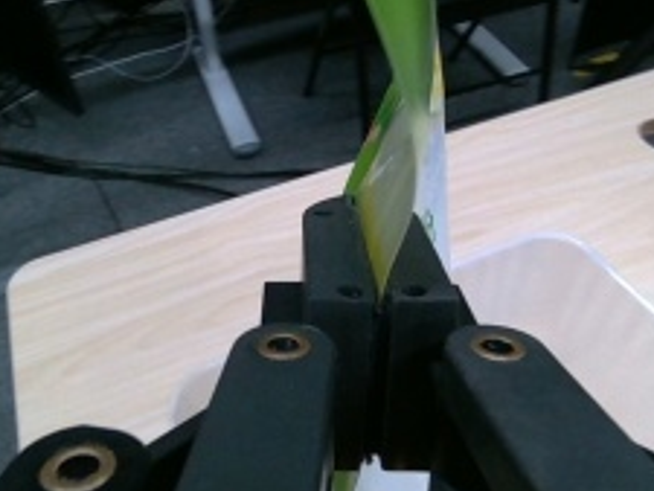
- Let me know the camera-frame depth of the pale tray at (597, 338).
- 14 inches
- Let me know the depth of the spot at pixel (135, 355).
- 16 inches
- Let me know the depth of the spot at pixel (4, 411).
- 42 inches
